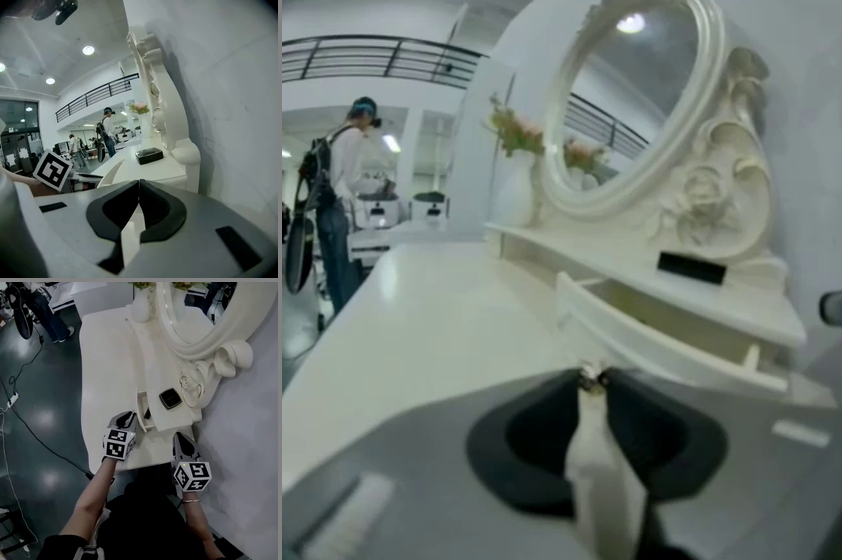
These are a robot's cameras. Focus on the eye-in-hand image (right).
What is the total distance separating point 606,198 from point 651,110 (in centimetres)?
487.9

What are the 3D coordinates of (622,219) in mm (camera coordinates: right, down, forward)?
(101, -103, 308)

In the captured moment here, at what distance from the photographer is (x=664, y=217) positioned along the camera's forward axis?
9.37 inches

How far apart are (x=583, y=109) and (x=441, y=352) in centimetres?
429.9

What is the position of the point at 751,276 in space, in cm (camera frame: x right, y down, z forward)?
(20.7, -0.3, 15.7)

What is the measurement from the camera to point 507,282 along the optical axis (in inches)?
14.02

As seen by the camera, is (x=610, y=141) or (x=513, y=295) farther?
(x=610, y=141)

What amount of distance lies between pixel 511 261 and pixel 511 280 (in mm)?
152

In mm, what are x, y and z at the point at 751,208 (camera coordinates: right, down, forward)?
(205, -78, 145)

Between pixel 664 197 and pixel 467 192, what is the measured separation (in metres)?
1.165

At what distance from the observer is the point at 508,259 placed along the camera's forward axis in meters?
0.524

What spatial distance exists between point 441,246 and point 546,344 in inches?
23.09

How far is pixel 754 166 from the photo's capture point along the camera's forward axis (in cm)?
13.1

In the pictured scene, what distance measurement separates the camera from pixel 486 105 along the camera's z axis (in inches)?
37.29

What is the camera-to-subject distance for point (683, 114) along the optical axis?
177mm

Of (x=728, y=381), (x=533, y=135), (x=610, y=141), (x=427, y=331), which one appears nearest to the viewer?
(x=728, y=381)

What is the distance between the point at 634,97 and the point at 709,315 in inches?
196.14

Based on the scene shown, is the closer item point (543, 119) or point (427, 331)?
point (427, 331)

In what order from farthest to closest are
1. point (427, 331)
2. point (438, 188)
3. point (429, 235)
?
point (438, 188) > point (429, 235) > point (427, 331)

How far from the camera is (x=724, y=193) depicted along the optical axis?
16.2cm

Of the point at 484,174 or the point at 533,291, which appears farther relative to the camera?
the point at 484,174

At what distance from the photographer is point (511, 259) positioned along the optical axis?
1.729ft

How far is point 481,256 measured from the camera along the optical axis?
52.8 centimetres
